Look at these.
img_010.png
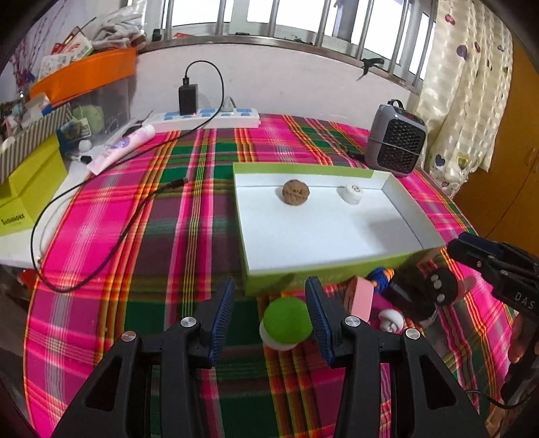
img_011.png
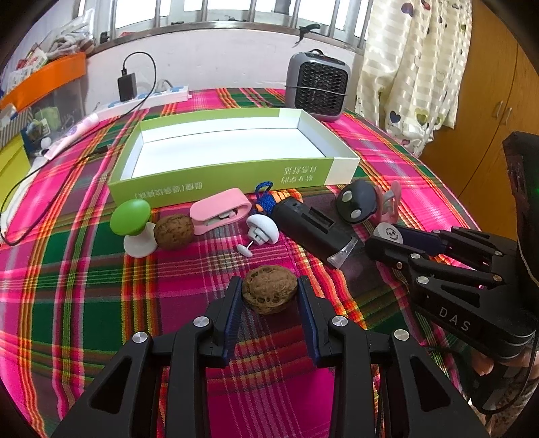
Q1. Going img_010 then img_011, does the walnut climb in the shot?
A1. no

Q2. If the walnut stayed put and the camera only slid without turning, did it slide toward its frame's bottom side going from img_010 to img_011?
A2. no

